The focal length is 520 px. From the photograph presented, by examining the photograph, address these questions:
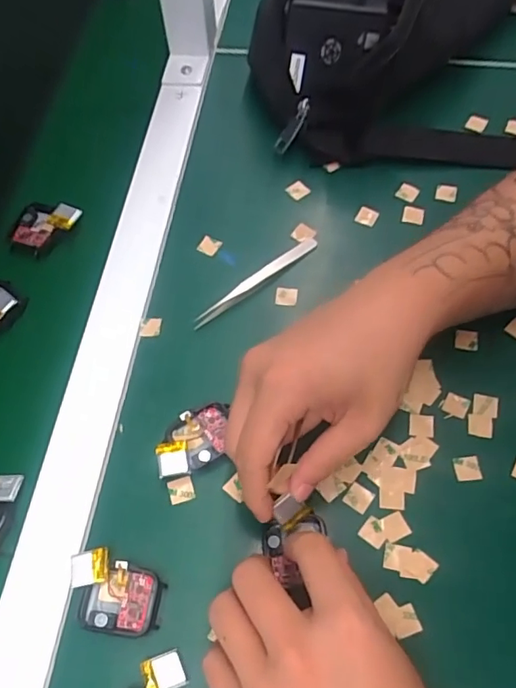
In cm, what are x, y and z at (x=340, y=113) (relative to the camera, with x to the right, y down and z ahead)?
(6.7, -17.9, 46.2)

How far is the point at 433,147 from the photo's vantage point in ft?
1.540

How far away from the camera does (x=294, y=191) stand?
0.454 m

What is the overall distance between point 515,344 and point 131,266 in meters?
0.358

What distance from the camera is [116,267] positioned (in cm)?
54.0

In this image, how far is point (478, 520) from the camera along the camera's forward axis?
0.301 metres

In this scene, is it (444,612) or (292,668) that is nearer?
(292,668)

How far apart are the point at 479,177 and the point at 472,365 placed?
6.99 inches

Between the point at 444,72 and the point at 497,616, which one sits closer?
the point at 497,616

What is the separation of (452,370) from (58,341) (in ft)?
2.876

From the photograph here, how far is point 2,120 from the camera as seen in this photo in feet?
4.733

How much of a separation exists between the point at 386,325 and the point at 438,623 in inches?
6.68

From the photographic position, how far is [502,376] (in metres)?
0.358

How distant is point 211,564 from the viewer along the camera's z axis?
0.293 m

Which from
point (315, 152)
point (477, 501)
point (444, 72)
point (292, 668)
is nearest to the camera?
point (292, 668)

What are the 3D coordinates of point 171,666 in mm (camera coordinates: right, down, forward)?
(-47, 175, 253)

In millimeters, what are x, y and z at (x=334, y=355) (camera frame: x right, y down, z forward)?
(38, 9, 263)

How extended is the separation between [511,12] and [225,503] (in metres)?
0.554

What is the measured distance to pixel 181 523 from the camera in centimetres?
30.4

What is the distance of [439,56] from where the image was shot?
49.9 centimetres

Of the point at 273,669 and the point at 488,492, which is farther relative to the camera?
the point at 488,492

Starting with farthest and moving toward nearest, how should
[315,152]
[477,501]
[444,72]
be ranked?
[444,72] > [315,152] > [477,501]

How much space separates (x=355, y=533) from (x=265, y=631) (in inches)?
4.16
